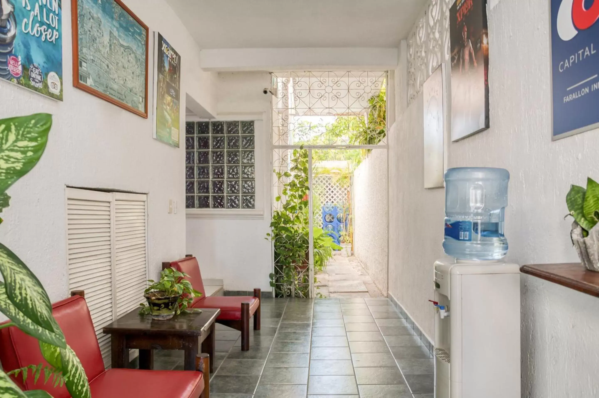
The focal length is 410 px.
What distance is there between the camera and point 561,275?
3.97ft

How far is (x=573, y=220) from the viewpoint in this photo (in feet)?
4.91

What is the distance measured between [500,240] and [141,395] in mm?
1749

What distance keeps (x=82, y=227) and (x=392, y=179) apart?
146 inches

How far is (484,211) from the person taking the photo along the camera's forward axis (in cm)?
216

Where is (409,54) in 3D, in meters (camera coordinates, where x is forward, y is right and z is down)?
(4.20, 1.12, -1.48)

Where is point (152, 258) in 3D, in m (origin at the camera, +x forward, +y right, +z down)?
(3.28, -1.18, 0.48)

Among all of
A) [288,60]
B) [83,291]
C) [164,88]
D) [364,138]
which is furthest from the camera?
[364,138]

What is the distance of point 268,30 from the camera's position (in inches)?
163

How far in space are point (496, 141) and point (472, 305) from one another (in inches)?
35.9

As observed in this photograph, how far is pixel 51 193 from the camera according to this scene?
2006 millimetres

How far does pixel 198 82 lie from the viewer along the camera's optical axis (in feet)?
15.2

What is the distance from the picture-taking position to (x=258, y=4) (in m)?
3.58

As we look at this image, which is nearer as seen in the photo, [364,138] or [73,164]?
[73,164]

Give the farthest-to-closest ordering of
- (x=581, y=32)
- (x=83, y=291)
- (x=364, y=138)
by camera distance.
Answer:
(x=364, y=138), (x=83, y=291), (x=581, y=32)

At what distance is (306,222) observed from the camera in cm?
566

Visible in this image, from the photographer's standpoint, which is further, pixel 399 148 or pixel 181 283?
pixel 399 148

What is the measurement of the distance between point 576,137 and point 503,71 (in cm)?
70

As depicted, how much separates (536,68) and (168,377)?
2157 millimetres

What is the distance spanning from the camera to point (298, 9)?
12.1 feet

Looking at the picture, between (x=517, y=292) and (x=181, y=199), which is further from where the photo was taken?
(x=181, y=199)

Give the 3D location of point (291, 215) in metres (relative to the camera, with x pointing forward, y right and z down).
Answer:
(5.68, -0.11, 0.23)

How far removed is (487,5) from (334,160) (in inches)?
297
